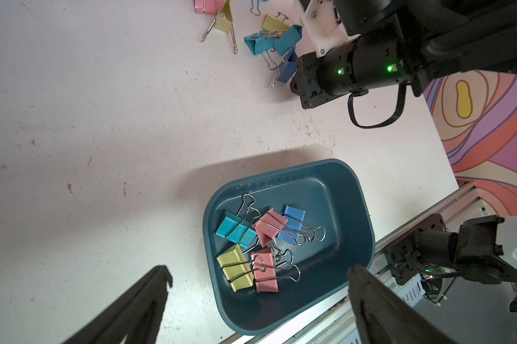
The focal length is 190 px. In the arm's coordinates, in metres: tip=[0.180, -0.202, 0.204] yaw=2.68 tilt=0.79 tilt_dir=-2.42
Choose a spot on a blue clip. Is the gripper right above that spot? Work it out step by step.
Blue clip: pixel (291, 36)
Where the gripper would land: (209, 242)
Gap right in the picture ≈ 0.119 m
Gap up in the picture ≈ 0.320 m
Picture right, in the arm's axes = (cos(yaw), sin(yaw)) = (cos(2.68), sin(2.68)) = (-0.895, 0.445)
Picture up, in the arm's axes = (-sin(yaw), cos(yaw)) = (-0.445, -0.895)
Move = gap right × picture right + gap up × picture up = 0.119 × (-0.895, 0.445) + 0.320 × (-0.445, -0.895) = (-0.249, -0.233) m
Goal = tip + move = (0.180, -0.202) + (-0.249, -0.233) = (-0.069, -0.435) m
Length of the move = √((-0.249)² + (-0.233)²) = 0.341 m
Lined up (within 0.02 m)? 0.341 ≥ 0.02, so no
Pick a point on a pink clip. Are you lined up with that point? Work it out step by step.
Pink clip: pixel (268, 285)
Where the gripper would land: (209, 242)
Gap right in the picture ≈ 0.088 m
Gap up in the picture ≈ -0.059 m
Picture right, in the arm's axes = (cos(yaw), sin(yaw)) = (cos(2.68), sin(2.68)) = (-0.895, 0.445)
Picture up, in the arm's axes = (-sin(yaw), cos(yaw)) = (-0.445, -0.895)
Move = gap right × picture right + gap up × picture up = 0.088 × (-0.895, 0.445) + (-0.059) × (-0.445, -0.895) = (-0.053, 0.092) m
Goal = tip + move = (0.180, -0.202) + (-0.053, 0.092) = (0.127, -0.110) m
Length of the move = √((-0.053)² + 0.092²) = 0.106 m
Lined up (within 0.02 m)? 0.106 ≥ 0.02, so no
